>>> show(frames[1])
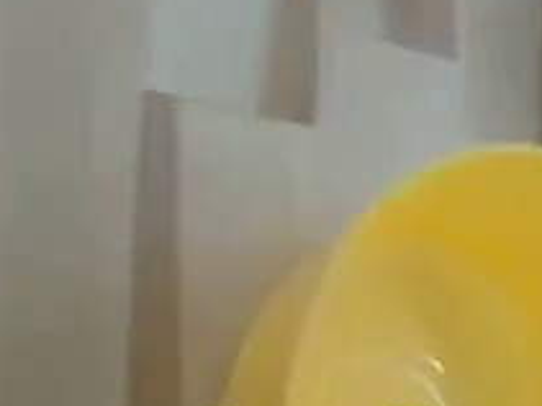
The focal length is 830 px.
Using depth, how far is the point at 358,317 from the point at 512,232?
0.040 m
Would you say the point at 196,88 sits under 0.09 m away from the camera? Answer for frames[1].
no
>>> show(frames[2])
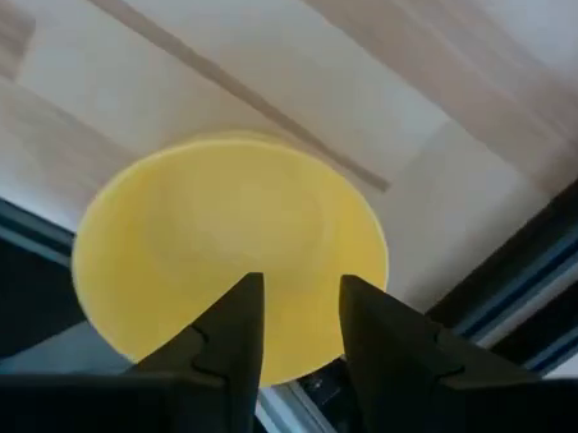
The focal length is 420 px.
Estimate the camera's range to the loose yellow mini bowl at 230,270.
0.199 m
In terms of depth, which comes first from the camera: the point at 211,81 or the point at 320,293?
the point at 211,81
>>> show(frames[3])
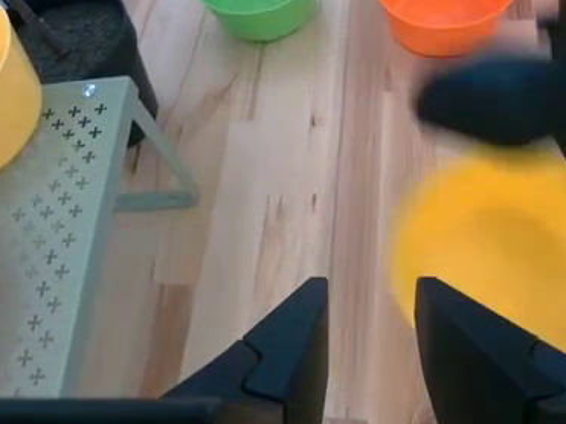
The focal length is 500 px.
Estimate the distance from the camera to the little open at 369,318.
0.336 m
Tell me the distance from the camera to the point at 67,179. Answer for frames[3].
0.268 m
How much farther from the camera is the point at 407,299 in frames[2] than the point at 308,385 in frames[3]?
0.156 m
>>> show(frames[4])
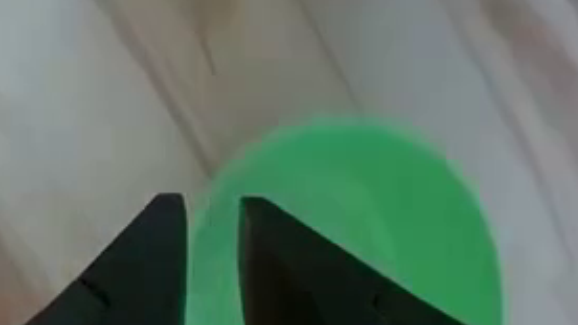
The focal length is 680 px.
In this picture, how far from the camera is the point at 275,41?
0.276 m
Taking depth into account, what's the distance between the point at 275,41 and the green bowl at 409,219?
0.085 m
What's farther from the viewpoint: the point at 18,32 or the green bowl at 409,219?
the green bowl at 409,219
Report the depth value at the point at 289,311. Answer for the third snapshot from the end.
0.196 m
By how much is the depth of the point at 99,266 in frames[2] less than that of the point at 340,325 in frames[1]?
0.032 m
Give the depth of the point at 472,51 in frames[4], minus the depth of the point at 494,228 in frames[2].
0.107 m
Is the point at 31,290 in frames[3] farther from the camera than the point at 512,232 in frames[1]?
yes
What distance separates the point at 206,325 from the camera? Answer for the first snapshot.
0.178 m
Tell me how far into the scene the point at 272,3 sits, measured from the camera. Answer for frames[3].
0.496 m
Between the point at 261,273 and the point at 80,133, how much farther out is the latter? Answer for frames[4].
0.146 m
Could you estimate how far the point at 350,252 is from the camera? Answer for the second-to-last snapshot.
0.361 m
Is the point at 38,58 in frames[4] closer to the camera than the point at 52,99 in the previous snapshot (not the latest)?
yes
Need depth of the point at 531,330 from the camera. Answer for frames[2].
0.213 m
